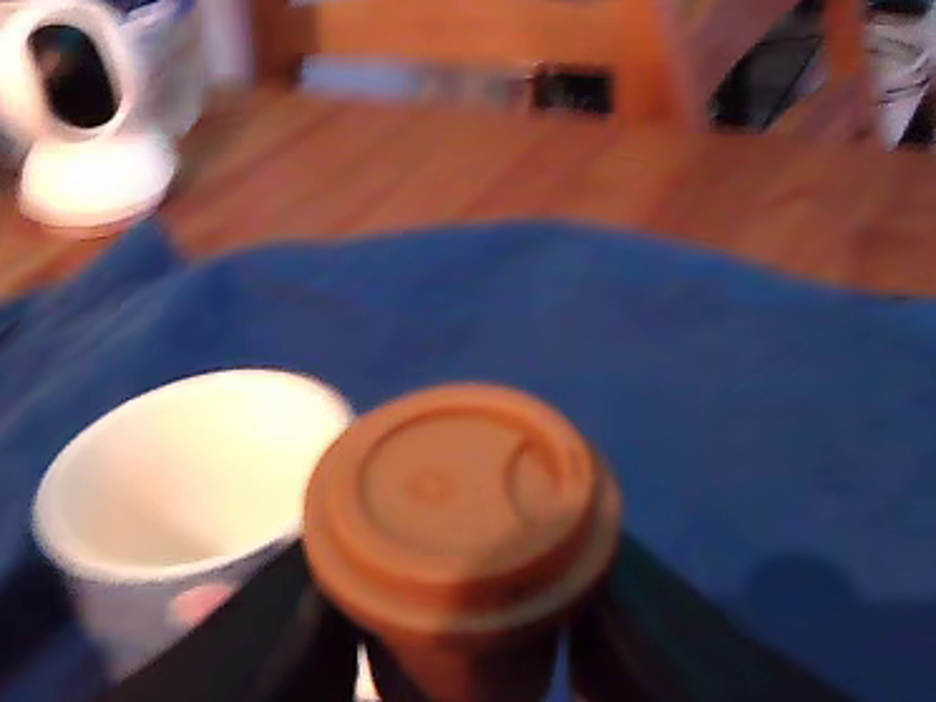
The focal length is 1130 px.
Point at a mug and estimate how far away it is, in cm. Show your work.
Position in the image: (189, 499)
Opposite edges: (67, 586), (315, 381)
Apparent size = √((315 - 67)² + (586 - 381)²) = 322 px
True size ≈ 8.6 cm
Depth = focal length · true size / apparent size = 1130 · 8.6 / 322 = 30.2 cm
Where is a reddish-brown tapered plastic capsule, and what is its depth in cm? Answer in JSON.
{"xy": [464, 537], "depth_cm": 9.9}
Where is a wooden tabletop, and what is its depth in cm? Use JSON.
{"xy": [657, 187], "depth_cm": 57.9}
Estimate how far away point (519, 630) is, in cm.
9.7
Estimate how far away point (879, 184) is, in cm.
55.4
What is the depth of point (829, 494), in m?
0.353
